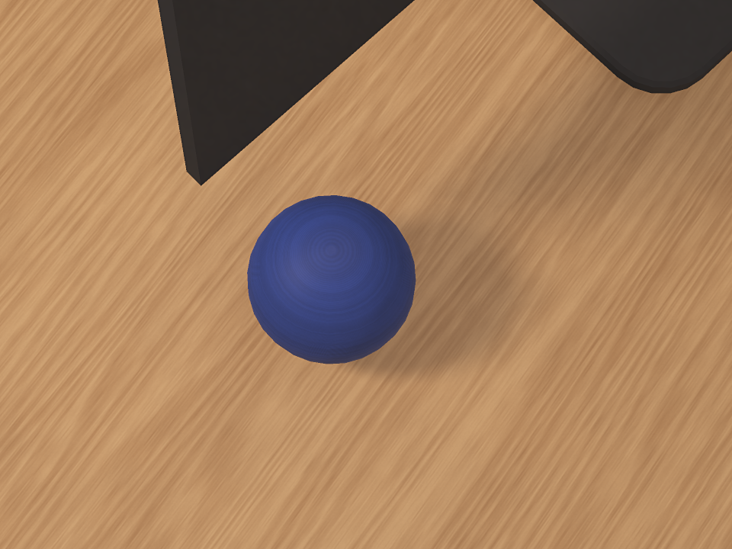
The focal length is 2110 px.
What is the depth value of the spot at (296, 278) (millimetres)? Roughly is fine.
803
What's the camera's distance to the ball located at (331, 279) (millimetres)? Roughly is fine.
801
I'd like the distance from the camera to the spot at (185, 38). Measure in millimetres. Roughly is fine.
673
